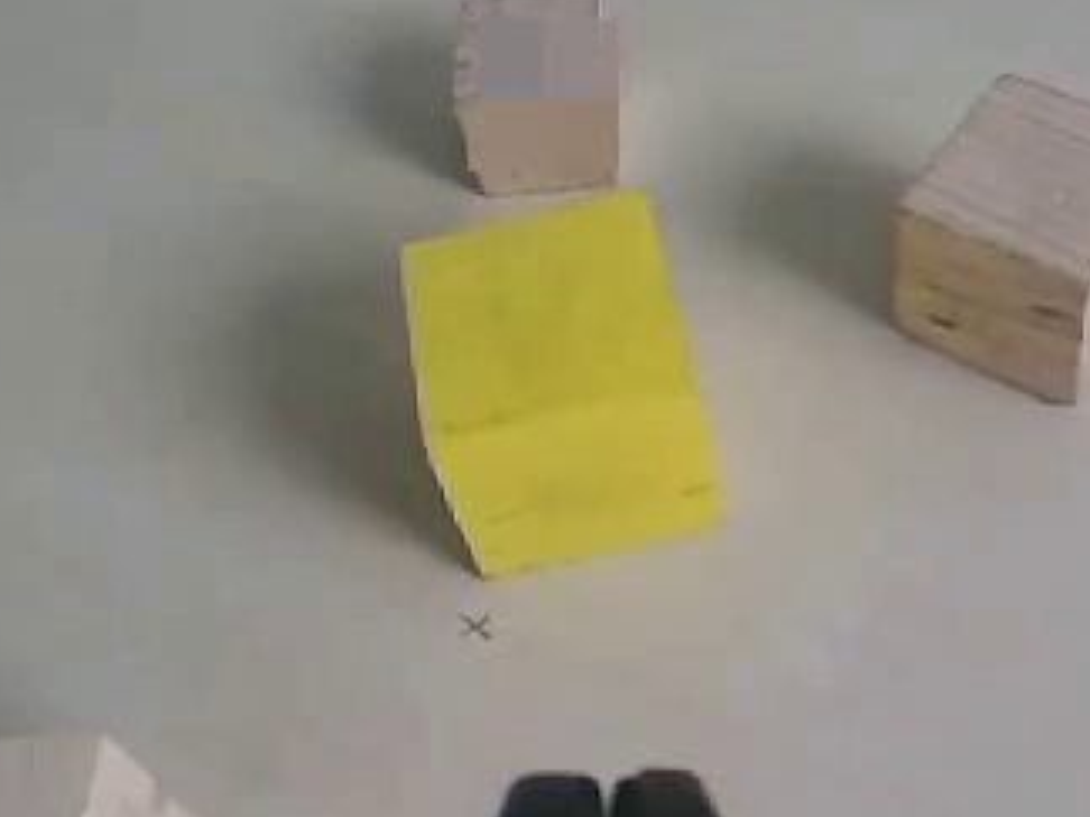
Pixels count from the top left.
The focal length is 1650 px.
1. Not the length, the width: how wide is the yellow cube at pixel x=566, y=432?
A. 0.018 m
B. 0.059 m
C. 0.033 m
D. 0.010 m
B. 0.059 m
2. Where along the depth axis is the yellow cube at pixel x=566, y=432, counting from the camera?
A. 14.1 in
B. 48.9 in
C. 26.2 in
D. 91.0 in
A. 14.1 in
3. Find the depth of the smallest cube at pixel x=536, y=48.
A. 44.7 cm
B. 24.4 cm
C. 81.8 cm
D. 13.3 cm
A. 44.7 cm
